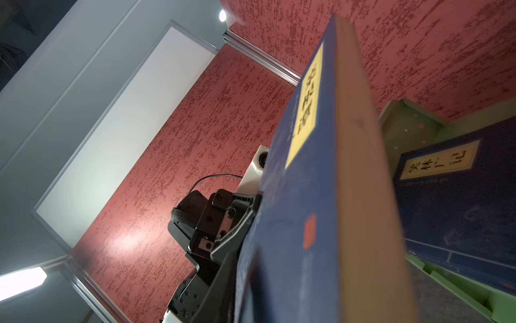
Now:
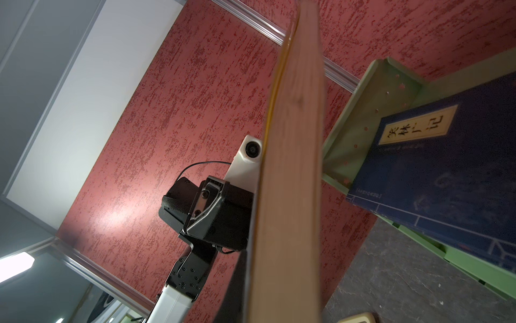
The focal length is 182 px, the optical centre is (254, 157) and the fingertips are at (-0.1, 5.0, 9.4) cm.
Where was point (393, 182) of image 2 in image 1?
[418, 216]
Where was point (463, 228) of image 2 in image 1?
[503, 263]
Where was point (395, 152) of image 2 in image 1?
[419, 187]
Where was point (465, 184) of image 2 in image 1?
[497, 217]
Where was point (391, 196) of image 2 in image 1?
[418, 231]
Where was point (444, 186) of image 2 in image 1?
[476, 220]
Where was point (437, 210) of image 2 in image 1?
[470, 244]
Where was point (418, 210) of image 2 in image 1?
[449, 245]
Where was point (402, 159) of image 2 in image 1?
[426, 194]
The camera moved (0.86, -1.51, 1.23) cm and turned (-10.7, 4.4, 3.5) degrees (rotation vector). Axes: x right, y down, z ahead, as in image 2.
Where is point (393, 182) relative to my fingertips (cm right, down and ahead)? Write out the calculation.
In image 1: (418, 216)
Lens distortion: small, but non-square pixels can throw off triangulation
Depth ~ 20.3 cm
Right of the camera = (x - centre x) * depth / focal length = (393 - 254) * 20.3 / 182 = 15.5 cm
Down from the camera = (y - centre y) * depth / focal length = (182 - 157) * 20.3 / 182 = 2.8 cm
From the fingertips = (right, down, depth) - fingertips = (15.5, 2.8, 20.3) - (-0.1, 5.0, 9.4) = (15.6, -2.2, 10.9) cm
Between the fingers? no
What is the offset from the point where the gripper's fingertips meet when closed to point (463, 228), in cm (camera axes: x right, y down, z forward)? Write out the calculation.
In image 1: (503, 263)
Lens distortion: small
Corrected for the turn = (503, 263) rotated by (10.7, -4.4, -3.5) degrees = (455, 202)
Shift in y = 202 - 228 = -26 px
Pixels from centre = 202 - 157 = 45 px
Depth = (focal length * move down - pixels from centre * move ahead) / shift = (182 * (-1.51) - 45 * 1.23) / (-26) = (-274.82 - 55.35) / (-26) = -330.17 / (-26) = 12.7 cm
Right of the camera ~ 14.7 cm
Down from the camera ~ 4.7 cm
From the fingertips = (right, down, depth) - fingertips = (14.7, 4.7, 12.7) - (-0.1, 5.0, 9.4) = (14.8, -0.3, 3.3) cm
Between the fingers? no
